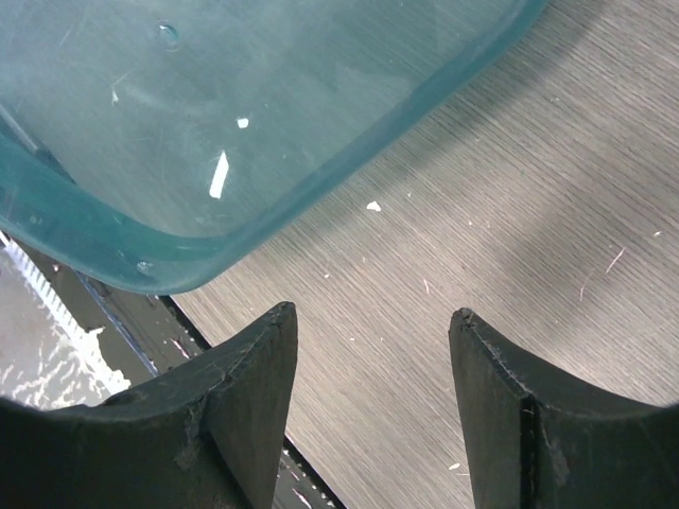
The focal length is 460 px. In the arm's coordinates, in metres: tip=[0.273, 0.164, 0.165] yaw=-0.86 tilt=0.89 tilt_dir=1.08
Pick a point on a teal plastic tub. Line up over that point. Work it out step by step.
Teal plastic tub: at (154, 122)
Going straight down, the gripper lands at: (474, 275)
Offset right in the picture ≈ -0.262 m
Offset up in the picture ≈ 0.117 m
Picture right, in the arm's axes = (cos(yaw), sin(yaw)) = (cos(-0.86), sin(-0.86)) = (0.652, -0.758)
Picture up, in the arm's axes = (-sin(yaw), cos(yaw)) = (0.758, 0.652)
Move = offset right * picture right + offset up * picture up = -0.262 * (0.652, -0.758) + 0.117 * (0.758, 0.652) = (-0.082, 0.275) m
New position = tip + move = (0.273, 0.164) + (-0.082, 0.275) = (0.191, 0.439) m
Distance to move = sqrt((-0.082)^2 + 0.275^2) = 0.287 m
Lined up to begin with (within 0.02 m)? 0.287 >= 0.02, so no
